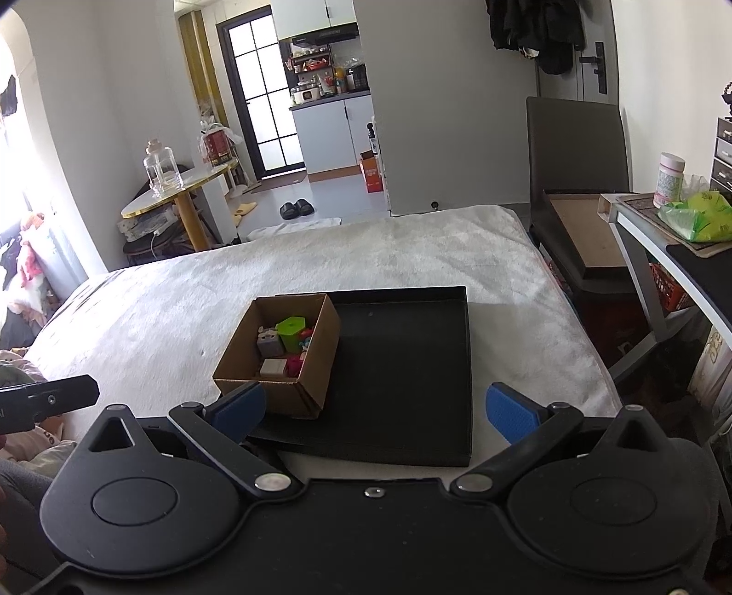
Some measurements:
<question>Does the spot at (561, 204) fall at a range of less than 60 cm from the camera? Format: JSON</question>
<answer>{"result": false}</answer>
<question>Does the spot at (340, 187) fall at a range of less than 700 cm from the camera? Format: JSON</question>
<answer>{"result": true}</answer>
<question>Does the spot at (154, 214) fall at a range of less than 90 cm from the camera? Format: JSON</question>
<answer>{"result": false}</answer>
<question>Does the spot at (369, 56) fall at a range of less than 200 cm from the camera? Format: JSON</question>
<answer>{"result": true}</answer>
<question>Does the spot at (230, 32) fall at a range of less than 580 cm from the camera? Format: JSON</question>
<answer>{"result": true}</answer>
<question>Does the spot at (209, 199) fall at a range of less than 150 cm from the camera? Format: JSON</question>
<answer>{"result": false}</answer>
